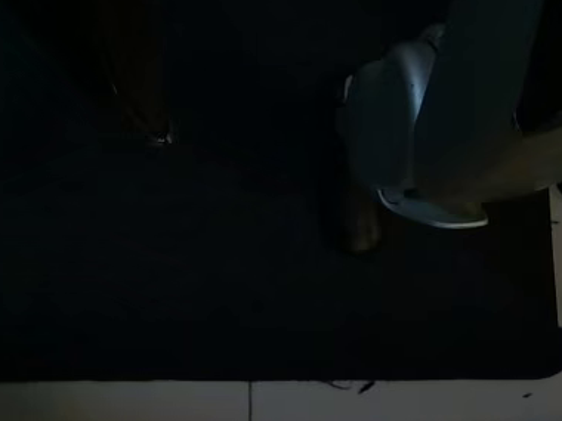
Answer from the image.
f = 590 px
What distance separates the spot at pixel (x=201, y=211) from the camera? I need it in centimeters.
60.9

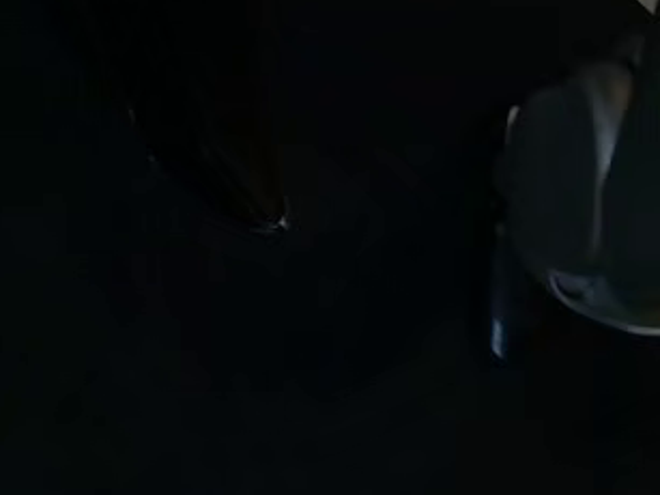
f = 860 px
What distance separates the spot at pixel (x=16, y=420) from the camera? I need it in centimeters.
61.4

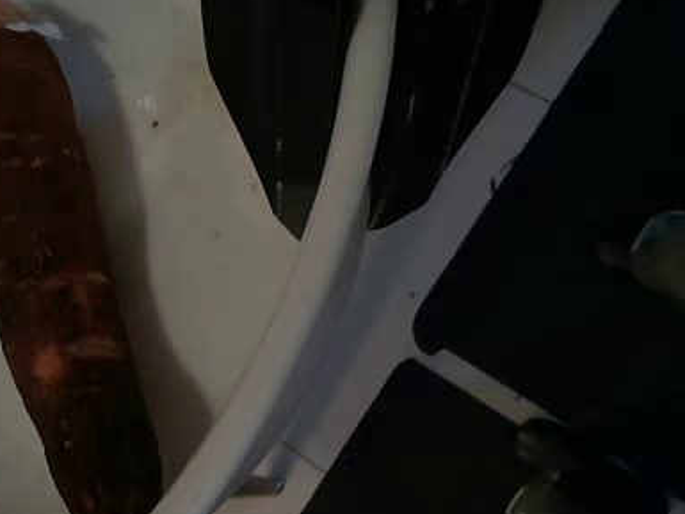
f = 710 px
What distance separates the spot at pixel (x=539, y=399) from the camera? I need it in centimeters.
92.7

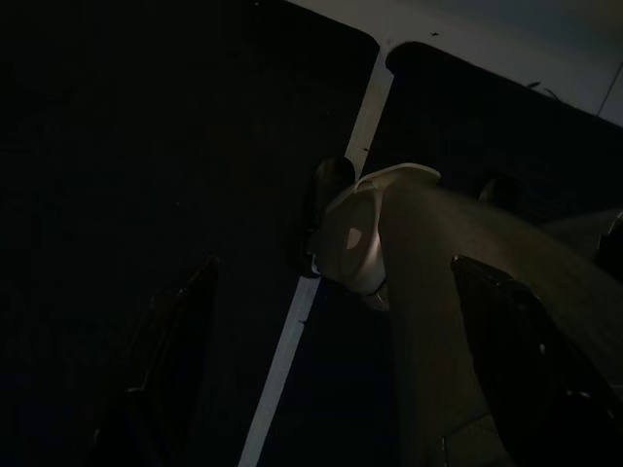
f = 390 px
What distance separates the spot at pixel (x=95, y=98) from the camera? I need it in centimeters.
53.0

